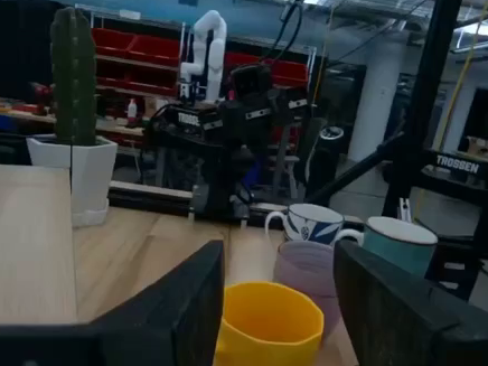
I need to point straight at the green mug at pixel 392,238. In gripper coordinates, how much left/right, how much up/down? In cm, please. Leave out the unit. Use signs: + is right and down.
[16.6, 15.0]

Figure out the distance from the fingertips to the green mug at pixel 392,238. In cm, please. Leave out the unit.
38.7

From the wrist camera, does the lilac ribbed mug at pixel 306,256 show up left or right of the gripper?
right

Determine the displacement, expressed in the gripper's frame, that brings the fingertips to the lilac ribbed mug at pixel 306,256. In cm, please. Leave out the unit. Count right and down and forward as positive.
[5.1, 15.0, 27.0]

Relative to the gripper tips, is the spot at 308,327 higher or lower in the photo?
lower

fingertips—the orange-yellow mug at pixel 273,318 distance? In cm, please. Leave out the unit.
22.9

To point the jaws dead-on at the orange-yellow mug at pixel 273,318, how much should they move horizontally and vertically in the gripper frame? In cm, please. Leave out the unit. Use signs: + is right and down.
[0.8, 15.5]

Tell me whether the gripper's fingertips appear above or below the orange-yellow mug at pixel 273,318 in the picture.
above

